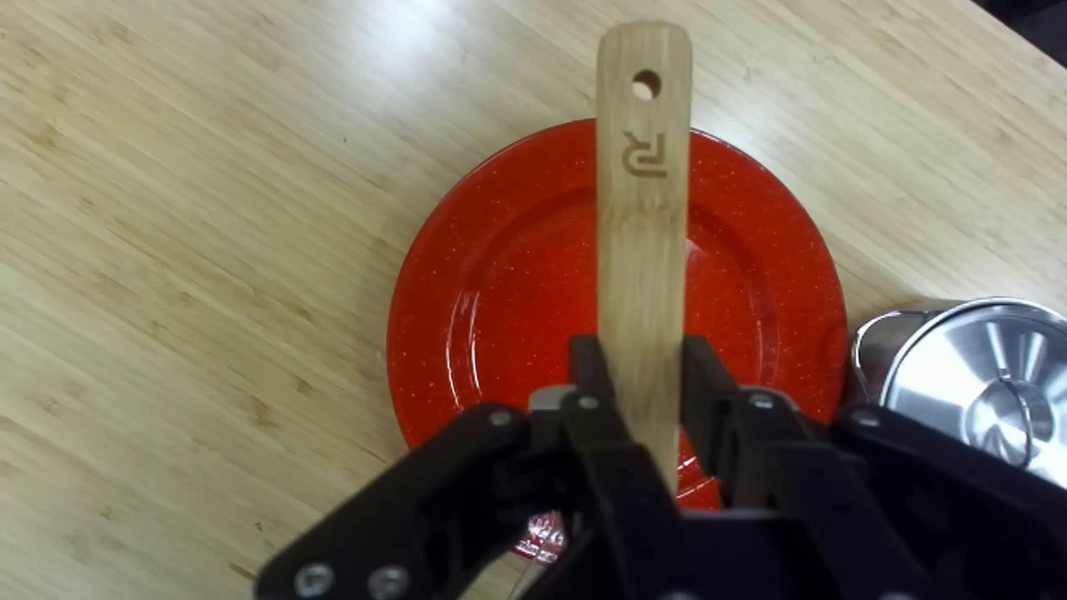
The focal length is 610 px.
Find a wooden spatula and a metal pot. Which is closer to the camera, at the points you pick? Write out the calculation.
Wooden spatula: at (646, 52), depth ≈ 15.0 cm
Metal pot: at (957, 361), depth ≈ 31.4 cm
Compare the depths: 15.0 < 31.4
Closer: wooden spatula
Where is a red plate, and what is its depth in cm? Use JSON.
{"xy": [494, 297], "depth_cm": 35.5}
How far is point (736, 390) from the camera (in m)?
0.14
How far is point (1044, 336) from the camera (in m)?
0.31
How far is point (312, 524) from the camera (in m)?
0.37
